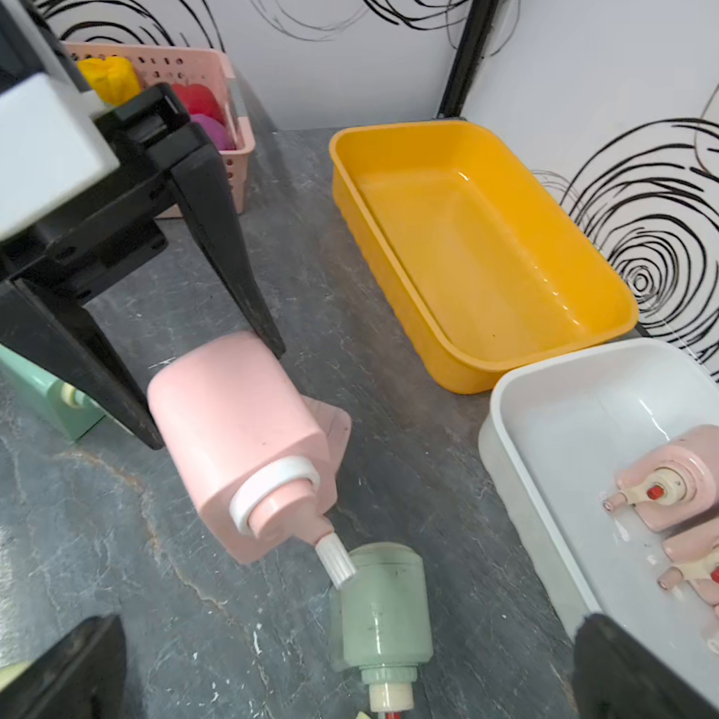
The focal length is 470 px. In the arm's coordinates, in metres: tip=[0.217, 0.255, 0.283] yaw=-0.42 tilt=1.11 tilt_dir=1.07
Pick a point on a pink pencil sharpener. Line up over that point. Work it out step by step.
Pink pencil sharpener: pixel (236, 441)
Where the gripper would land: (280, 714)
Error right in the picture ≈ -0.034 m
Error up in the picture ≈ 0.065 m
Picture right, in the arm's axes = (cos(yaw), sin(yaw)) = (cos(-0.42), sin(-0.42)) = (0.913, -0.408)
Picture up, in the arm's axes = (-sin(yaw), cos(yaw)) = (0.408, 0.913)
Move = error right × picture right + error up × picture up = -0.034 × (0.913, -0.408) + 0.065 × (0.408, 0.913) = (-0.005, 0.073) m
New position = tip + move = (0.217, 0.255) + (-0.005, 0.073) = (0.212, 0.328) m
Distance to move = √((-0.005)² + 0.073²) = 0.073 m
Already lined up (within 0.02 m)? 0.073 ≥ 0.02, so no
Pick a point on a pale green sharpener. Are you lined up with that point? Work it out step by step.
Pale green sharpener: pixel (380, 616)
Where the gripper would land: (280, 714)
Error right in the picture ≈ 0.051 m
Error up in the picture ≈ 0.041 m
Picture right, in the arm's axes = (cos(yaw), sin(yaw)) = (cos(-0.42), sin(-0.42)) = (0.913, -0.408)
Picture up, in the arm's axes = (-sin(yaw), cos(yaw)) = (0.408, 0.913)
Move = error right × picture right + error up × picture up = 0.051 × (0.913, -0.408) + 0.041 × (0.408, 0.913) = (0.063, 0.017) m
New position = tip + move = (0.217, 0.255) + (0.063, 0.017) = (0.280, 0.272) m
Distance to move = √(0.063² + 0.017²) = 0.065 m
Lined up (within 0.02 m)? 0.065 ≥ 0.02, so no
